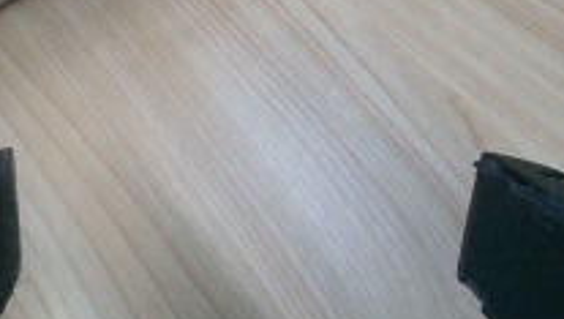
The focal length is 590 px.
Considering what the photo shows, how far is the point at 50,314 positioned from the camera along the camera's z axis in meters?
0.155

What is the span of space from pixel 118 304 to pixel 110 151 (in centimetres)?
4.9

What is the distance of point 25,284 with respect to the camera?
0.158 metres

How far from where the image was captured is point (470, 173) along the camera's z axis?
7.19 inches

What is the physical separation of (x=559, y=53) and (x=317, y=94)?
78 mm

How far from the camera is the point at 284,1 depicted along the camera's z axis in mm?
214

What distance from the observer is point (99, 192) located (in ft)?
0.570

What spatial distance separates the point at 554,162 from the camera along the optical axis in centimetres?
18.6

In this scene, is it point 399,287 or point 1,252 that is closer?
point 1,252

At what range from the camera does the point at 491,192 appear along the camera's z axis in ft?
0.308

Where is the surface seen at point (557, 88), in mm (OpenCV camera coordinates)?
(83, -22, 199)

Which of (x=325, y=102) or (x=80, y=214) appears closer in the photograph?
(x=80, y=214)

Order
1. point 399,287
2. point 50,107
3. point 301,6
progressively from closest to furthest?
point 399,287
point 50,107
point 301,6

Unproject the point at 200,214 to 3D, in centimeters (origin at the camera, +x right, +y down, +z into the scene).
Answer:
(-2.4, 1.6, 17.2)

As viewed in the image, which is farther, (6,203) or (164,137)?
(164,137)

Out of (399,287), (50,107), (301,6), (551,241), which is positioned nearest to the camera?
(551,241)

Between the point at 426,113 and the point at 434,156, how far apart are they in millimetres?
15

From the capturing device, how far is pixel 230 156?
0.182 m

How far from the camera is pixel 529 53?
20.5 cm

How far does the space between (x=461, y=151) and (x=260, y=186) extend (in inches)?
2.38

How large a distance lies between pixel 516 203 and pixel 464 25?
0.135 m

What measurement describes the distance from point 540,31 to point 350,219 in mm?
95

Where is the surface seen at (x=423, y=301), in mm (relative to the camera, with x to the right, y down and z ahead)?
(36, 37, 163)
